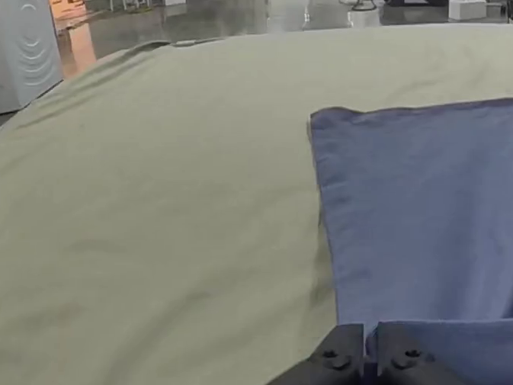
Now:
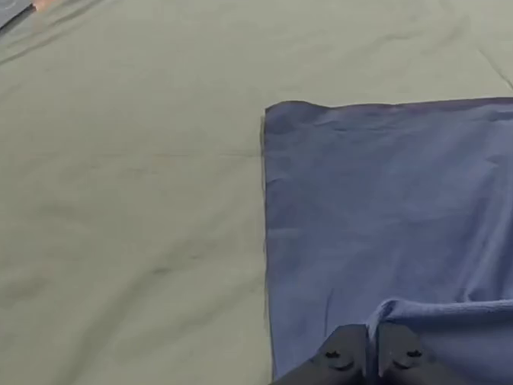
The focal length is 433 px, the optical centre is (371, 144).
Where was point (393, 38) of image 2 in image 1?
[419, 84]
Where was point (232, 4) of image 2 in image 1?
[260, 65]
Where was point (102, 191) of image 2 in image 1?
[139, 227]
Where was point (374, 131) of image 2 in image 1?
[408, 163]
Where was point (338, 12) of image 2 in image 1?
[364, 65]
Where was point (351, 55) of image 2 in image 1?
[379, 101]
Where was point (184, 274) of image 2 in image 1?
[222, 297]
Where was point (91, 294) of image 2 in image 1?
[125, 319]
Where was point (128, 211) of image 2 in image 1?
[165, 243]
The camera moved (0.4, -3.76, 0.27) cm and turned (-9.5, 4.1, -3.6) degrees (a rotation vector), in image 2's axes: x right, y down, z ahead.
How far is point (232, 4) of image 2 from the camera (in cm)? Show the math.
In image 1: (260, 65)
Lens distortion: too large to triangulate
Depth by eye: about 72.6 cm
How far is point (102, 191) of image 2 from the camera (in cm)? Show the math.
In image 1: (139, 227)
Lens distortion: too large to triangulate
Depth by eye: about 32.5 cm
